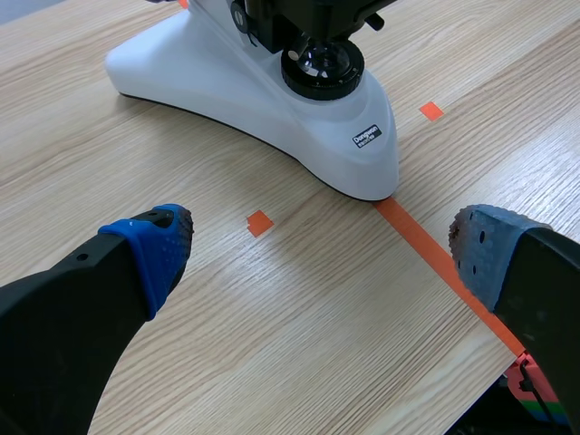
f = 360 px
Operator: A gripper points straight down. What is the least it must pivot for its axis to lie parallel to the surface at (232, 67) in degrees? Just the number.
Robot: 64
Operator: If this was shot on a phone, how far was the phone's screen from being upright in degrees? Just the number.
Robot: 63
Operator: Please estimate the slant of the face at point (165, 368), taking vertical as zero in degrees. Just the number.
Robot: 90
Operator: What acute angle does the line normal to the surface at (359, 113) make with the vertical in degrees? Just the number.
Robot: 30
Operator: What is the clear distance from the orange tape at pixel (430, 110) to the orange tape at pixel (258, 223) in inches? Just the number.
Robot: 7.6
